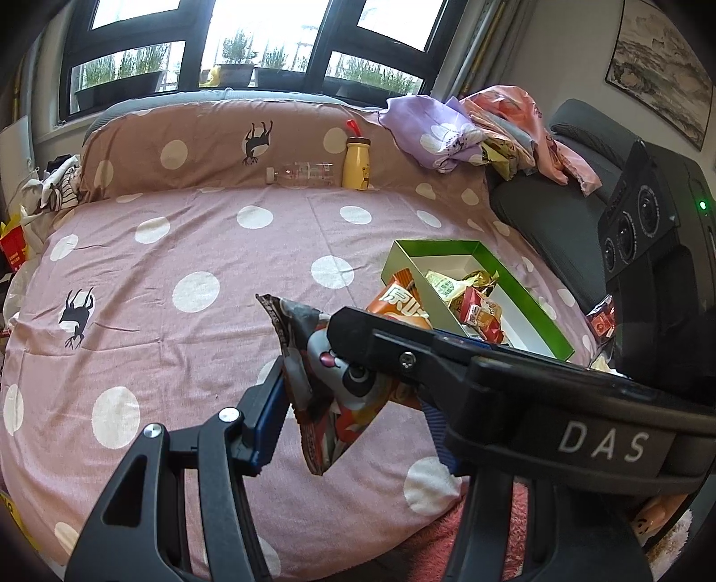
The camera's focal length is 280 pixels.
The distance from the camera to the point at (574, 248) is 65.4 centimetres.
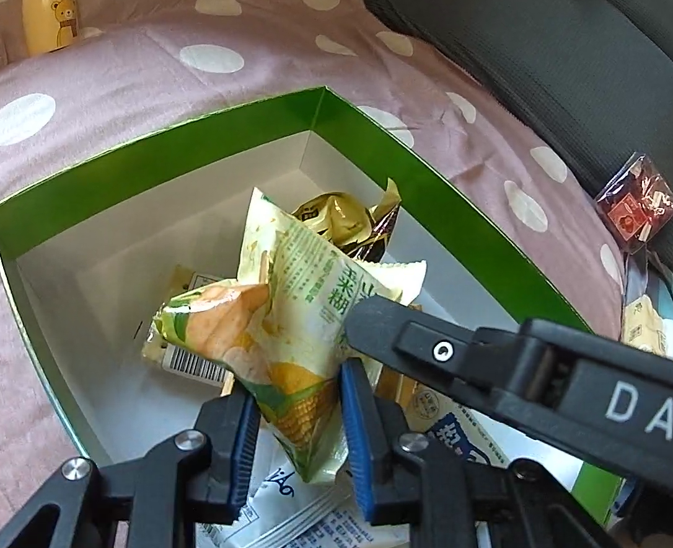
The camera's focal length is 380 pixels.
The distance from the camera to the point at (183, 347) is 9.4 centimetres.
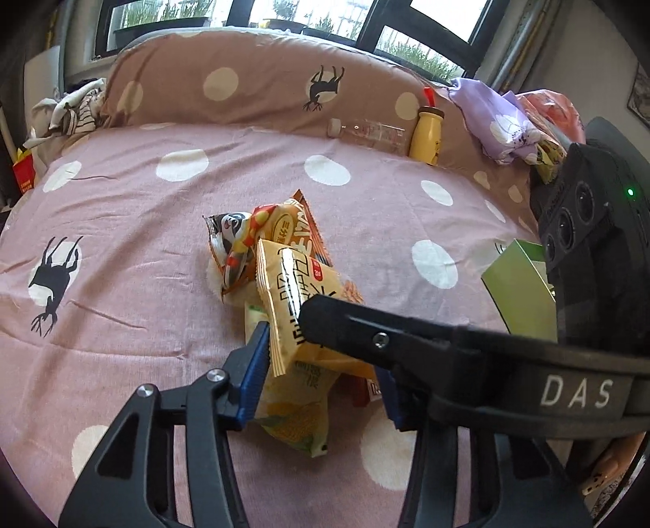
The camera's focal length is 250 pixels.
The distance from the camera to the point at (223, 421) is 6.2 centimetres.
